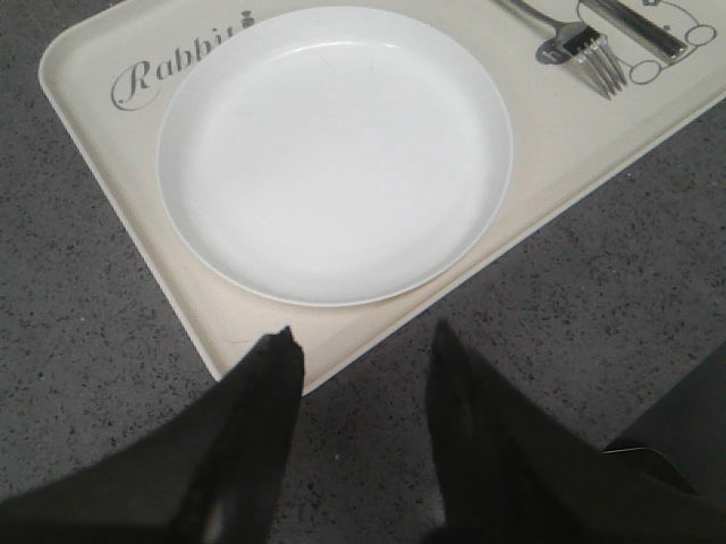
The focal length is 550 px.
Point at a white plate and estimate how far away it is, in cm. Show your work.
Location: (336, 144)
Edges: (158, 156), (511, 156)
Size in the image = 511 - 158 = 353 px
Physical size ≈ 18.4 cm
Distance from the camera = focal length * physical size / size in the image = 550 * 18.4 / 353 = 28.7 cm
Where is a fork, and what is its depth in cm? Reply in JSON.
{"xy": [579, 40], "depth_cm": 32.2}
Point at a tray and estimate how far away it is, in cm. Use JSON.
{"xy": [111, 73], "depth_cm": 34.1}
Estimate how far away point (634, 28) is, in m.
0.337
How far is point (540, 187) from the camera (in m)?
0.299
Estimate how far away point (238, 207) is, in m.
0.297
